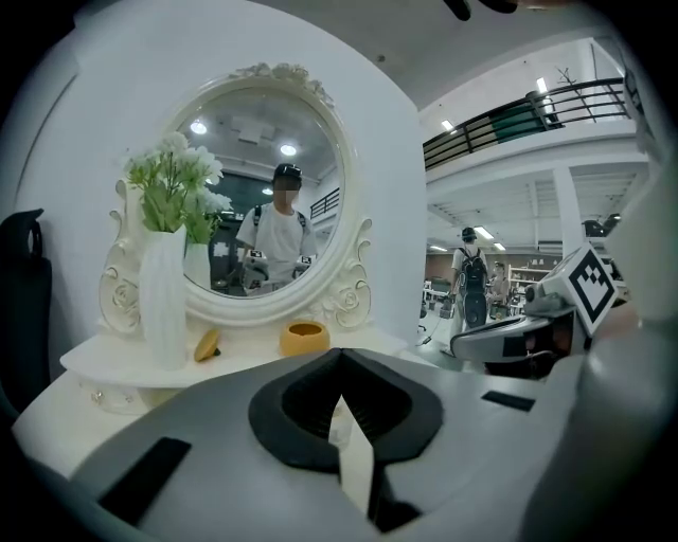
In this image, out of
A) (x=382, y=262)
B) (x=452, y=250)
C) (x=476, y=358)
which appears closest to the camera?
(x=476, y=358)

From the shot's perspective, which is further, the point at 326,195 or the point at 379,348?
the point at 326,195

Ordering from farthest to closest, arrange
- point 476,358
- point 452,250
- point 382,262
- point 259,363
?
point 452,250, point 382,262, point 259,363, point 476,358

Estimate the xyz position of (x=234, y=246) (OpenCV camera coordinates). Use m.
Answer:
(-0.252, -0.058, 0.348)

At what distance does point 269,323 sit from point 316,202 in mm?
314

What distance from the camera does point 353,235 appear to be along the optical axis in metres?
0.394

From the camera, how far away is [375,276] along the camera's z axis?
50.6 centimetres

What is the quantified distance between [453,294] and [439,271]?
10.480 feet

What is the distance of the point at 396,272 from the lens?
557 millimetres

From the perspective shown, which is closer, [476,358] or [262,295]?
[476,358]

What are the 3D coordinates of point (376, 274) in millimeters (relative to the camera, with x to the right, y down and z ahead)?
(124, 16, 508)

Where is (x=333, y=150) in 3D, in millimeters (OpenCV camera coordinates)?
(-14, -341, 394)

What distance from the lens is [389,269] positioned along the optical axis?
0.537m

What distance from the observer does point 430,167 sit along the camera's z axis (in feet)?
7.754

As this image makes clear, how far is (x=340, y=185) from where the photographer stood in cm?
40.3

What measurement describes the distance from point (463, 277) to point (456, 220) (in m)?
2.874

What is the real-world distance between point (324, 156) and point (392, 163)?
29.2 cm

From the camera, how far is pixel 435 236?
417.2cm

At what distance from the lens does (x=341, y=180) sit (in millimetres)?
402

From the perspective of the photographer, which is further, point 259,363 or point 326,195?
point 326,195

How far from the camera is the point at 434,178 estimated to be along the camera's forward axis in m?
2.130

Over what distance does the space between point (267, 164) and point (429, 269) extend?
5.276 meters

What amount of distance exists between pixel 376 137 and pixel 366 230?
39.9cm
